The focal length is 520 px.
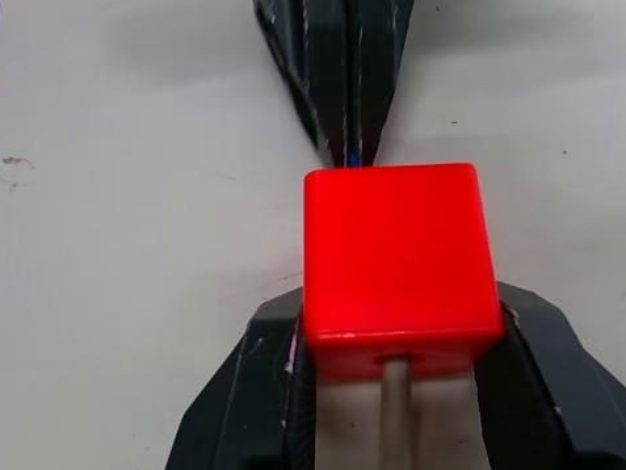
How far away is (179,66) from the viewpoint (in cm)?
13.4

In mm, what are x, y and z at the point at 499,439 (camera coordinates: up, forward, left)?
(-31, 75, -28)

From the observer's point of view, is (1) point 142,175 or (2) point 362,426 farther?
(1) point 142,175

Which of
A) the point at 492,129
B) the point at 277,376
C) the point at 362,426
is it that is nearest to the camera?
the point at 277,376

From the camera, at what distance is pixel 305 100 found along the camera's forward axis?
106 millimetres

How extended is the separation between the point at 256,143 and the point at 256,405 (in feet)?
0.24

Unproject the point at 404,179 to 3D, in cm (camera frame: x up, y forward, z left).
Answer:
(0.9, 8.3, -1.5)

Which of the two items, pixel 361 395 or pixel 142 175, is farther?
pixel 142 175

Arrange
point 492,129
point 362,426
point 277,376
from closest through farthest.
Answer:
point 277,376 < point 362,426 < point 492,129

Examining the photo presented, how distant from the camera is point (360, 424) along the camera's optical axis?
9.1 cm

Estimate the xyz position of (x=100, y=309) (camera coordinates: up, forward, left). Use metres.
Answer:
(-0.015, 0.107, 0.044)

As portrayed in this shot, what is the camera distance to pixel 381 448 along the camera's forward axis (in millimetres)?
87

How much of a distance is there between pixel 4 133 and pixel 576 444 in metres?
0.14

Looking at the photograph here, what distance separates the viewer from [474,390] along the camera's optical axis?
0.298 ft

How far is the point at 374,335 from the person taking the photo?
2.85 inches

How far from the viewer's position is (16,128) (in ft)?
0.43

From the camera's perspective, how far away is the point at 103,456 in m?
0.10

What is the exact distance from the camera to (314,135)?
11.3 centimetres

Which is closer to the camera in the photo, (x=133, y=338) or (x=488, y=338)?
(x=488, y=338)

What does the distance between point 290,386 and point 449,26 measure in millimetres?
105

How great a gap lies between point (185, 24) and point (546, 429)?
0.13 meters

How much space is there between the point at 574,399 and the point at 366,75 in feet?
0.23

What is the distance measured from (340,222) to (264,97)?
0.06 meters
